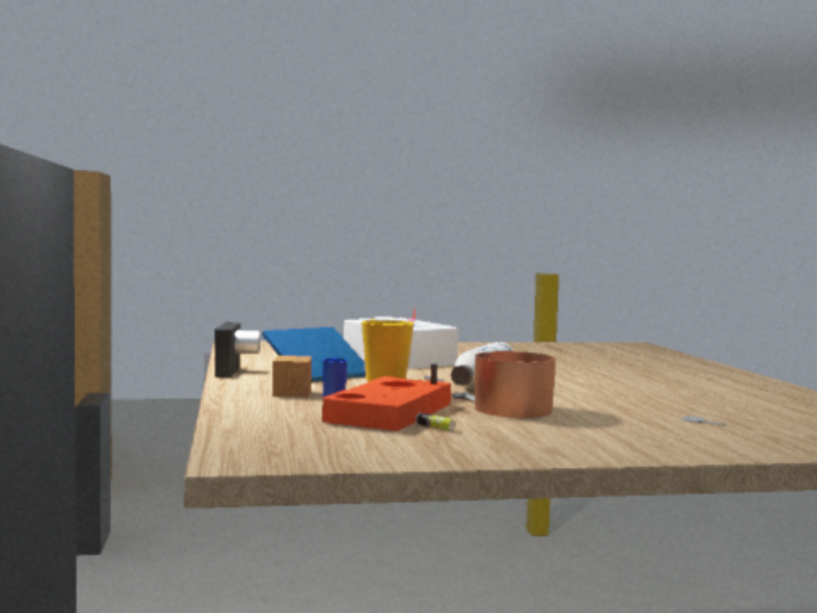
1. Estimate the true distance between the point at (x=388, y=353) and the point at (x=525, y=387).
216 mm.
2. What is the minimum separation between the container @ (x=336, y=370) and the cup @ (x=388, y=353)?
62 mm.
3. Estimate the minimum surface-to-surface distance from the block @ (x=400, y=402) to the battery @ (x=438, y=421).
6 mm.
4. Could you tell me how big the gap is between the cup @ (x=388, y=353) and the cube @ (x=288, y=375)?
75 mm.
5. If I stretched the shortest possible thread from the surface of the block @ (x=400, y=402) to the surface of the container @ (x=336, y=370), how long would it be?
26 mm.
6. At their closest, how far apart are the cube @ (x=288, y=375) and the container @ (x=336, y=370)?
35 mm.
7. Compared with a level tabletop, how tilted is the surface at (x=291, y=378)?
90°.
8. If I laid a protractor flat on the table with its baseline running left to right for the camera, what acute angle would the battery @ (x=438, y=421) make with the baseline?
39°.
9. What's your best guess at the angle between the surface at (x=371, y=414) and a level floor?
90°.
